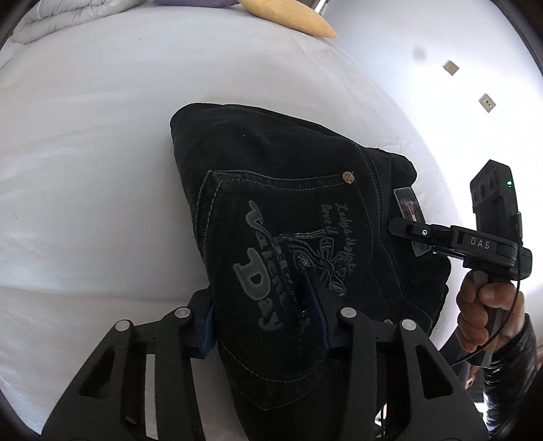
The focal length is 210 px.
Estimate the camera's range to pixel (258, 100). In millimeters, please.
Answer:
281
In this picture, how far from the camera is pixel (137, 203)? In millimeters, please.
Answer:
161
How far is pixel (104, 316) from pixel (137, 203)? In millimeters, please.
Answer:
101
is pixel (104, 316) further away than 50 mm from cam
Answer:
Yep
